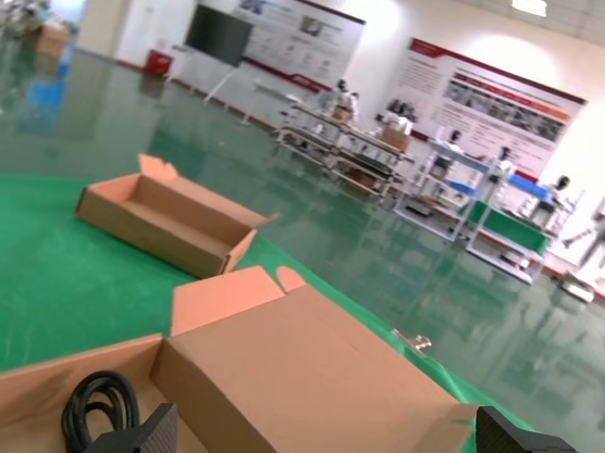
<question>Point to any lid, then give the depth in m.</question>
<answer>(x=323, y=381), 0.4 m</answer>
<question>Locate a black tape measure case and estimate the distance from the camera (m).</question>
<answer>No black tape measure case in view</answer>
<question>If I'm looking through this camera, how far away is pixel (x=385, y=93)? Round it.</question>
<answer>Approx. 6.1 m</answer>
